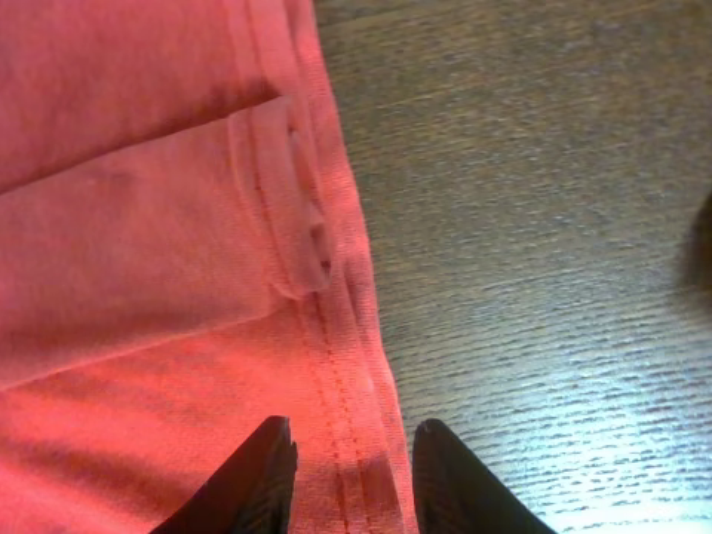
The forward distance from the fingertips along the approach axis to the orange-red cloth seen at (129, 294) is 4.1 cm.
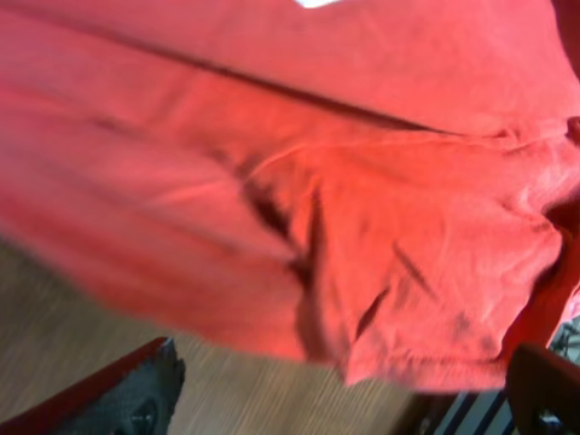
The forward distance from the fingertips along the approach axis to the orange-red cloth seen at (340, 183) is 5.9 cm.
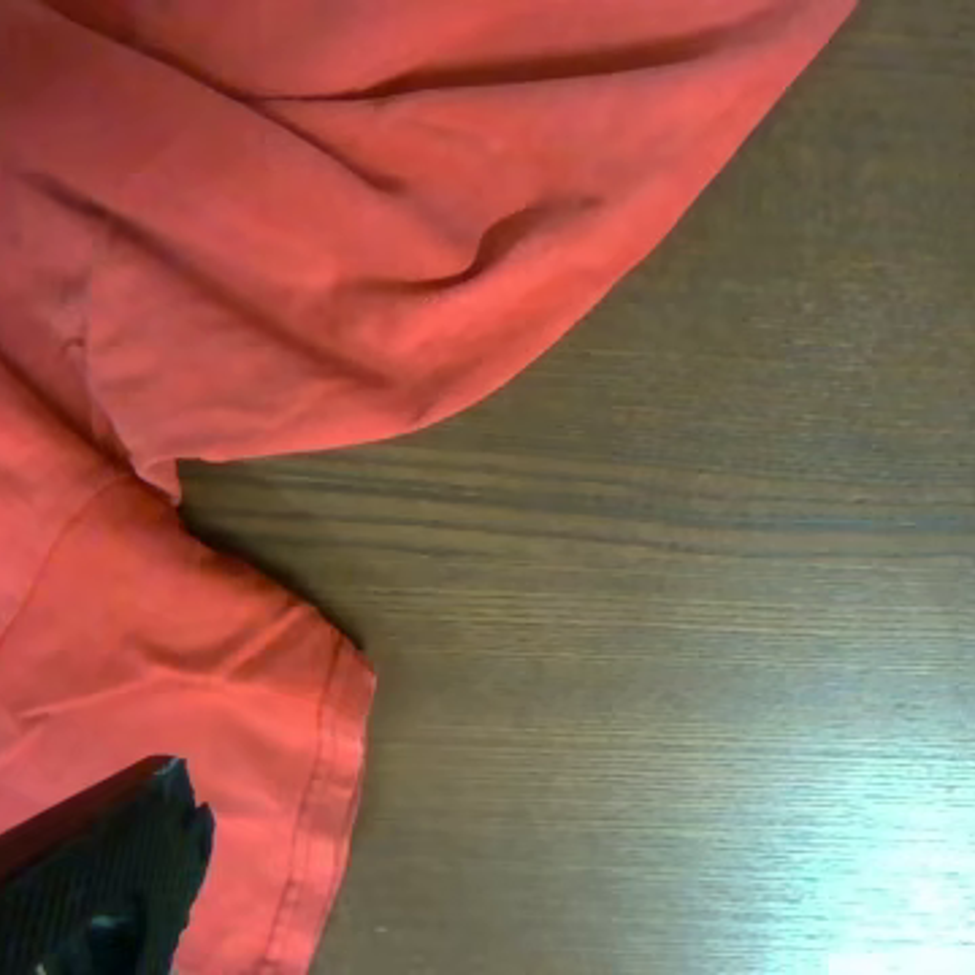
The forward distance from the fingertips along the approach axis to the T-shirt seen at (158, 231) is 23.2 cm.
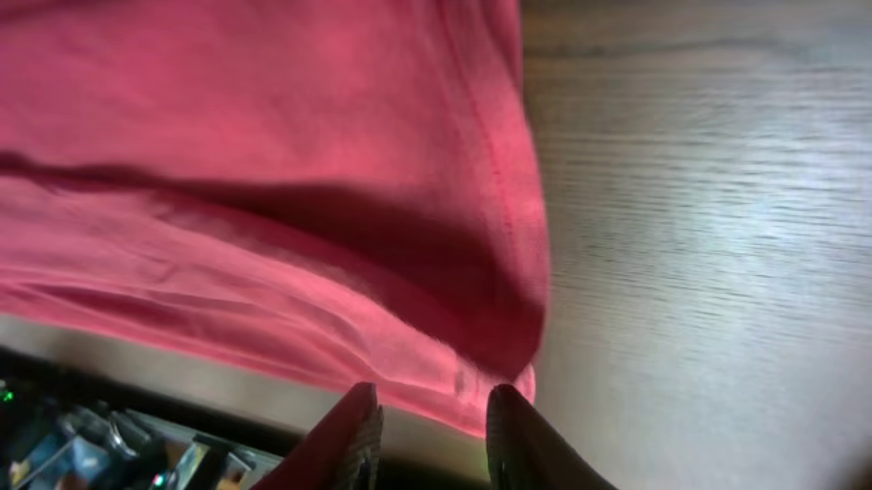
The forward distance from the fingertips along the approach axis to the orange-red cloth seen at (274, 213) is 6.2 cm.
